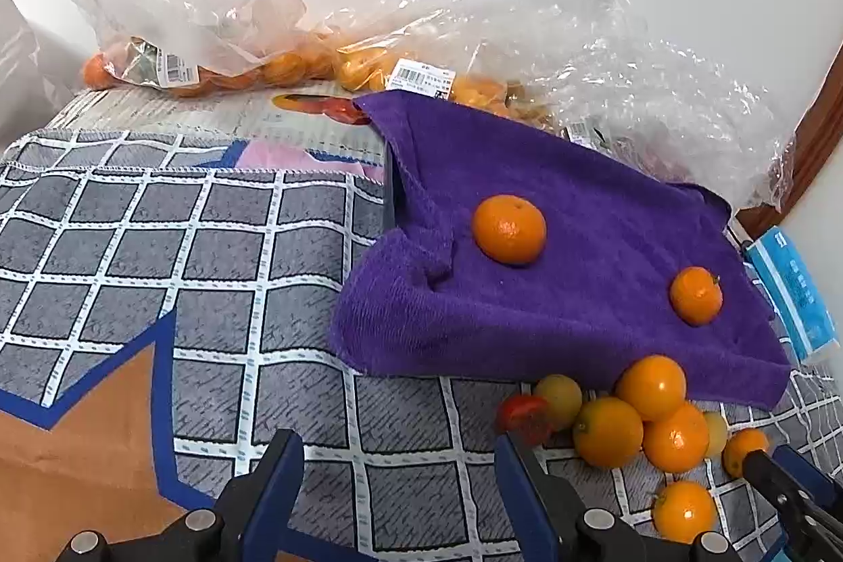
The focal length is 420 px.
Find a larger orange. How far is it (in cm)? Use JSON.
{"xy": [509, 227], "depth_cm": 20.8}
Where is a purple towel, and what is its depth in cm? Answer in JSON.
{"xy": [423, 306], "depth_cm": 15.2}
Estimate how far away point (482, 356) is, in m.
0.172
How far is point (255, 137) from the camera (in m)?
0.249
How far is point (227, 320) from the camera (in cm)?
16.6
